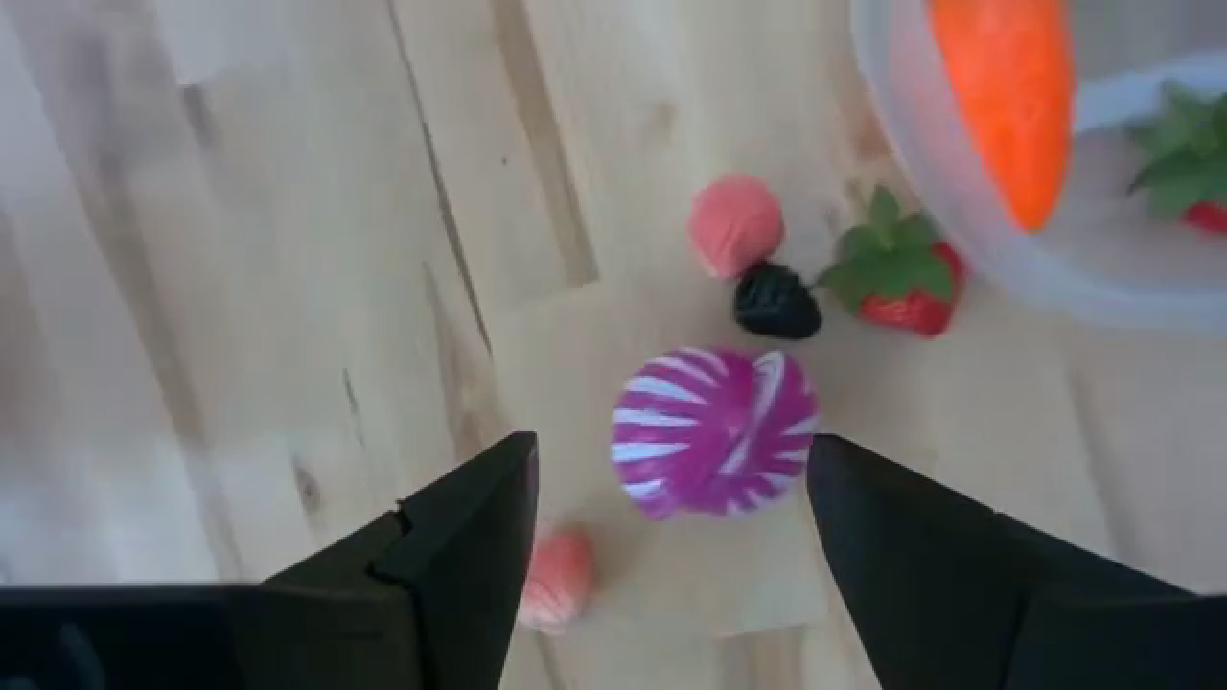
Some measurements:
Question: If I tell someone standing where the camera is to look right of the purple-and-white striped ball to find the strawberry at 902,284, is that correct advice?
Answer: Yes

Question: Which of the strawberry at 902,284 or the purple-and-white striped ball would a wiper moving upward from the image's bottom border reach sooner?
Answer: The purple-and-white striped ball

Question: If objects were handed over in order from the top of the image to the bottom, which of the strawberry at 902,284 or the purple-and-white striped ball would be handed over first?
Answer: The strawberry

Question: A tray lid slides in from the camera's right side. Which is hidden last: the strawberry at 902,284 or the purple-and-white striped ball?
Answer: The purple-and-white striped ball

